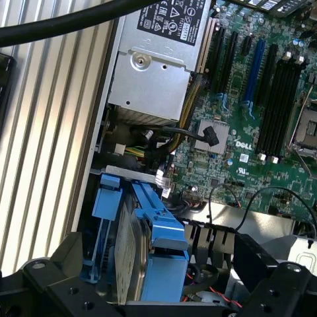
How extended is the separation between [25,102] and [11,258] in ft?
0.751

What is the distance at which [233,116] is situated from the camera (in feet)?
1.292

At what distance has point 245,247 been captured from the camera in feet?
0.435

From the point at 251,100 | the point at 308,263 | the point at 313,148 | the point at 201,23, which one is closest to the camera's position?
the point at 201,23

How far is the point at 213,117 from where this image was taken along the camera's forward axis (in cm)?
38.7

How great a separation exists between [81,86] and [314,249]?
1.235ft

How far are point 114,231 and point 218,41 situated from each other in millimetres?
296

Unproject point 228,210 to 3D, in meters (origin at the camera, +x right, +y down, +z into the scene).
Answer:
(0.107, 0.082, 0.412)

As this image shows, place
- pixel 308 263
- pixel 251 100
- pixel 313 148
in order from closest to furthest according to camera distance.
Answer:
pixel 308 263 < pixel 251 100 < pixel 313 148

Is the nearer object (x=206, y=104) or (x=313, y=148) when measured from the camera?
(x=206, y=104)

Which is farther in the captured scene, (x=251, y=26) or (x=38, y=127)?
(x=251, y=26)

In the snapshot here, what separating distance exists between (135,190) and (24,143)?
0.233 metres

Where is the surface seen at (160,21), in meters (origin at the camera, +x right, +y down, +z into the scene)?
(0.002, -0.113, 0.215)

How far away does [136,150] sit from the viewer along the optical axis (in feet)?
0.977

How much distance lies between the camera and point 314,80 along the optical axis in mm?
412

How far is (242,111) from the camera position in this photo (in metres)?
0.396

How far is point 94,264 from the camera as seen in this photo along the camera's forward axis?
256mm

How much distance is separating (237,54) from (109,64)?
0.825 ft

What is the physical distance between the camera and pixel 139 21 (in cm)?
21.1

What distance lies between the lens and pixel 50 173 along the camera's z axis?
1.200ft

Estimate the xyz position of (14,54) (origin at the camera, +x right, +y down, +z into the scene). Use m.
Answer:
(-0.201, -0.146, 0.346)

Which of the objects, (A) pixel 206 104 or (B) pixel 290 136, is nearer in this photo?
(A) pixel 206 104

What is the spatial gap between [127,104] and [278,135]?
11.05 inches
